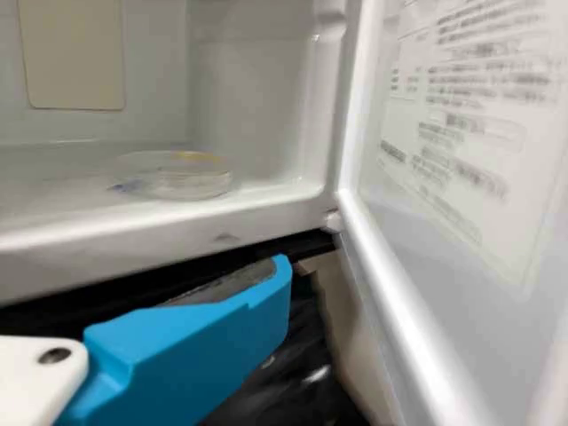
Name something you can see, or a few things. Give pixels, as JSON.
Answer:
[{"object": "incubator", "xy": [125, 242]}, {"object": "petri dish", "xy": [178, 180]}]

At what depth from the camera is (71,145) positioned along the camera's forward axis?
45.3 cm

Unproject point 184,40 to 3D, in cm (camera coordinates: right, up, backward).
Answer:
(-11.8, 20.3, -47.5)

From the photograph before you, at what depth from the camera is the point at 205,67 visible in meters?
0.453

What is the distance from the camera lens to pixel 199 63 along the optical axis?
463 mm

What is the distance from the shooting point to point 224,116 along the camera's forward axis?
437 mm

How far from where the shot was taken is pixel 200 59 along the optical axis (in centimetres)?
45.9

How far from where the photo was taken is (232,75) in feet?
1.367

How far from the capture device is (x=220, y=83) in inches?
17.01

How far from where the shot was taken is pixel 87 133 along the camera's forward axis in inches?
18.48
